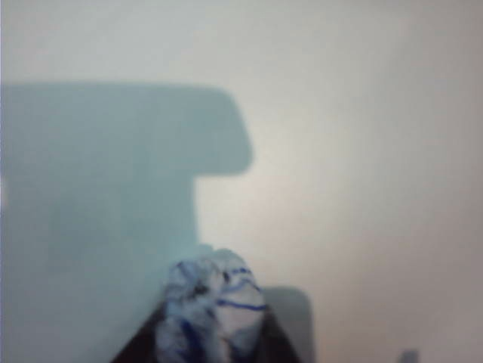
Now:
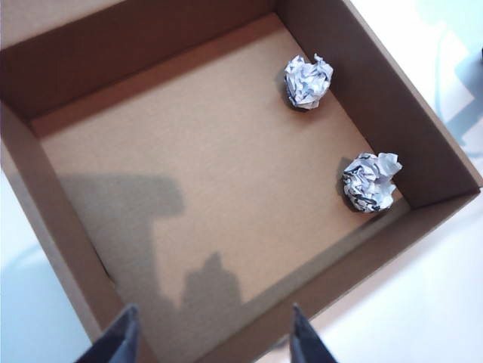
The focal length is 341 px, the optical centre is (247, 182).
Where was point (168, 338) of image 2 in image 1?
out of view
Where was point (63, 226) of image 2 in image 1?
out of view
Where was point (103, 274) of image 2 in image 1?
out of view
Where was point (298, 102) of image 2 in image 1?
out of view
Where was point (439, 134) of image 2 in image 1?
out of view
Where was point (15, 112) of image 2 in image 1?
out of view
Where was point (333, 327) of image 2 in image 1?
out of view
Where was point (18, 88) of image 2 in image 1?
out of view
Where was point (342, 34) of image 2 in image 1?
out of view
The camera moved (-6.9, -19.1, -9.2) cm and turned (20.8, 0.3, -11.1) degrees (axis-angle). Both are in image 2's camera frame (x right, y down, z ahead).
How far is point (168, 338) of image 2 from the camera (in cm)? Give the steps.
Same point in image 1: out of view, so can't triangulate
Depth by eye: about 20.4 cm
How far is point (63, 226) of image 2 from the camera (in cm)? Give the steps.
Same point in image 1: out of view, so can't triangulate
Depth by eye: about 17.8 cm
